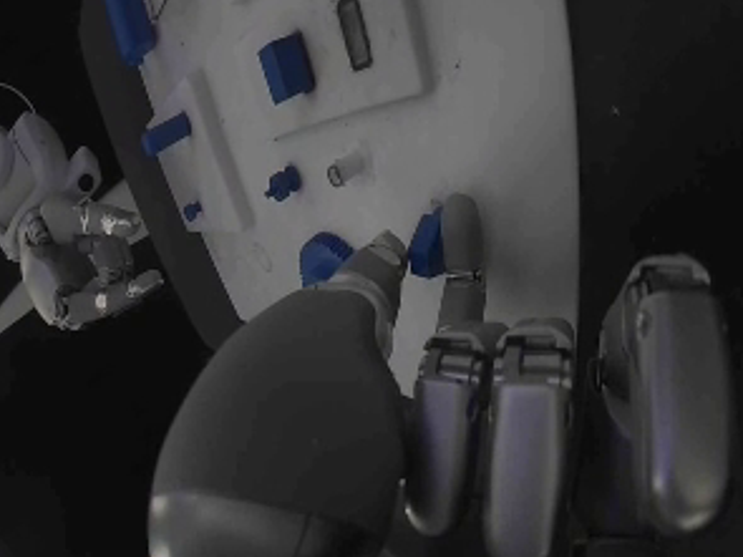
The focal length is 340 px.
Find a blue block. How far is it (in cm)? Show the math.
Location: (285, 61)
Edge pixels: (278, 41), (295, 94)
Apparent size = sqrt((295 - 278)**2 + (94 - 41)**2) = 56 px
Physical size ~ 2.0 cm
Depth = focal length * physical size / apparent size = 340 * 2.0 / 56 = 12.1 cm
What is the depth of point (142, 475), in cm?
105.7
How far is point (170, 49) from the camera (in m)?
0.22
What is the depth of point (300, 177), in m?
0.19
